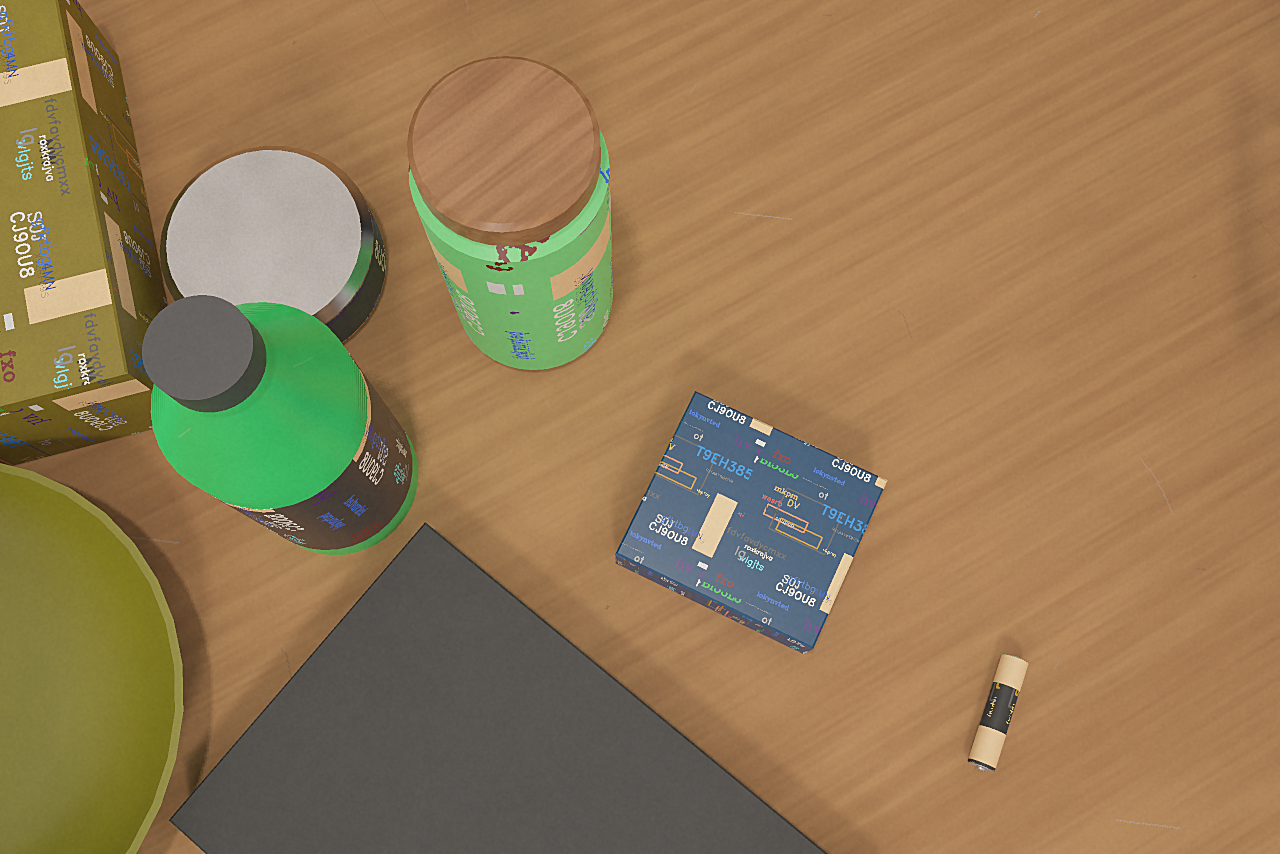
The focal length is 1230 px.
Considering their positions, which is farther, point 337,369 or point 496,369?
point 496,369

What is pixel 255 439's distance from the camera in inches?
14.10

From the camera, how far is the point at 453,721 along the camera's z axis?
17.80 inches

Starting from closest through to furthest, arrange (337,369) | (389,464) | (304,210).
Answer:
(337,369) → (389,464) → (304,210)

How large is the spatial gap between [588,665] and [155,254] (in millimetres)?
253

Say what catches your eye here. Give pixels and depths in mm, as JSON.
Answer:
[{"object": "battery", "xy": [998, 713], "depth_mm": 469}, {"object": "bottle", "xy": [278, 422], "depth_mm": 359}]

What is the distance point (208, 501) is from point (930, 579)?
0.960 feet

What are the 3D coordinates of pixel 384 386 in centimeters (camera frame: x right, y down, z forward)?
(-10.6, -1.7, 50.9)

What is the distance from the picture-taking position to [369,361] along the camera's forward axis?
51.1cm

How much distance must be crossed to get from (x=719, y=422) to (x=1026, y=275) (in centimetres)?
15.6

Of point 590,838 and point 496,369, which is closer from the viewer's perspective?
point 590,838

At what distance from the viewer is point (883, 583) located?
49.1 cm

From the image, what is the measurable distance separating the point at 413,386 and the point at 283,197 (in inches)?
3.60

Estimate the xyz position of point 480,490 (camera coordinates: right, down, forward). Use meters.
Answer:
(-0.065, 0.026, 0.498)

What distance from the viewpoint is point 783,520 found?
46.8 centimetres

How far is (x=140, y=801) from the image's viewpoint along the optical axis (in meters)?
0.442

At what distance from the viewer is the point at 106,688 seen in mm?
472

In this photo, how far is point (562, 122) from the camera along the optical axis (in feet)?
1.250
